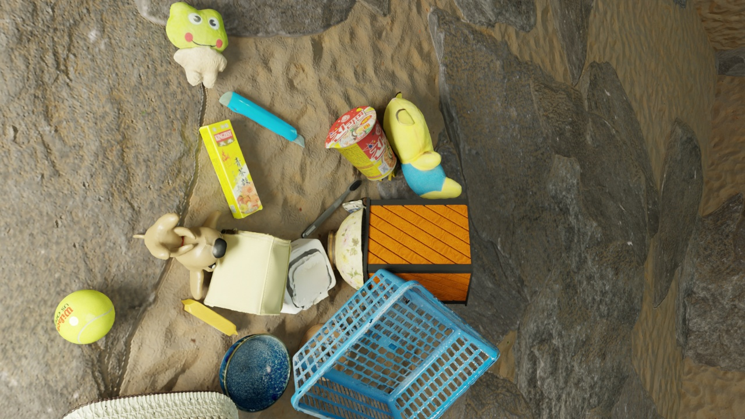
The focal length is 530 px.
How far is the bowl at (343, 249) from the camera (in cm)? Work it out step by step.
Endpoints: (355, 211), (356, 290)
Real size ≈ 13.8 cm
Size in pixels = √((356 − 355)² + (290 − 211)²) = 79 px
Depth = focal length × real size ÷ size in pixels = 530 × 13.8 ÷ 79 = 92.6 cm
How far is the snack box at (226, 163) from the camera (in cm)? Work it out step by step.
Endpoints: (213, 123), (249, 214)
Real size ≈ 15.0 cm
Size in pixels = √((249 − 213)² + (214 − 123)²) = 98 px
Depth = focal length × real size ÷ size in pixels = 530 × 15.0 ÷ 98 = 81.1 cm
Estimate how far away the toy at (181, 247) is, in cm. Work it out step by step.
Endpoints: (134, 234), (199, 300)
Real size ≈ 12.6 cm
Size in pixels = √((199 − 134)² + (300 − 234)²) = 93 px
Depth = focal length × real size ÷ size in pixels = 530 × 12.6 ÷ 93 = 71.8 cm
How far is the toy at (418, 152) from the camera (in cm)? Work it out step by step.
Endpoints: (397, 93), (453, 198)
Real size ≈ 22.9 cm
Size in pixels = √((453 − 397)² + (198 − 93)²) = 119 px
Depth = focal length × real size ÷ size in pixels = 530 × 22.9 ÷ 119 = 102.0 cm
